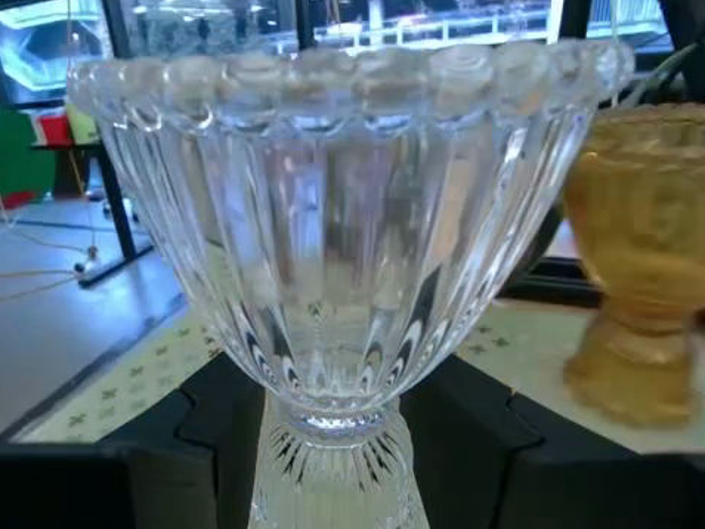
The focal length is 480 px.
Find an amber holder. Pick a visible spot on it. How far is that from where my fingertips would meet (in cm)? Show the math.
Where the fingertips would meet: pixel (328, 351), depth ≈ 11.0 cm
Amber holder: pixel (664, 278), depth ≈ 13.0 cm
Ahead = object depth − fingertip depth = 13.0 − 11.0 = 2.0 cm
Right of the fingertips ≈ 9.4 cm
Down from the fingertips ≈ -1.6 cm
Straight-line distance = √(ahead² + right² + down²) = √(2.0² + 9.4² + (-1.6)²) = 9.7 cm
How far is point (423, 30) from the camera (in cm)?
265.2
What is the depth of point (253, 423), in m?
0.08
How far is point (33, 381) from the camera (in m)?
1.80
